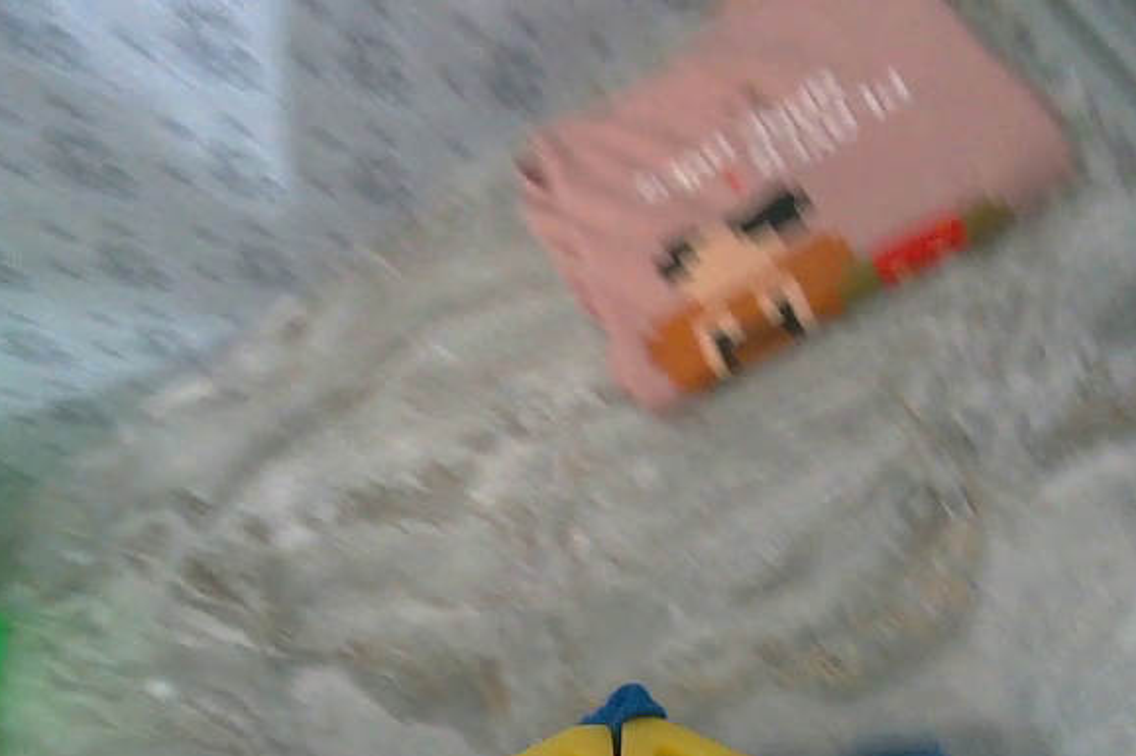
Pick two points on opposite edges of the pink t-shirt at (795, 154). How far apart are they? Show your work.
True span ≈ 23.6 cm
Edges: (568, 281), (984, 50)
Span in pixels = √((984 - 568)² + (281 - 50)²) = 476 px
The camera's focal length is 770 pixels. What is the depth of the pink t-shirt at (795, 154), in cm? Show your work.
Distance from the camera = focal length · true span / span in pixels = 770 · 23.6 / 476 = 38.2 cm
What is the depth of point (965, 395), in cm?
34.1
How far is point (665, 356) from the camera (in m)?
0.394
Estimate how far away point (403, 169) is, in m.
0.528
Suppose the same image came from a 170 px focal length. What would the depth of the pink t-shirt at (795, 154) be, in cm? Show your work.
Distance from the camera = focal length · true span / span in pixels = 170 · 23.6 / 476 = 8.4 cm
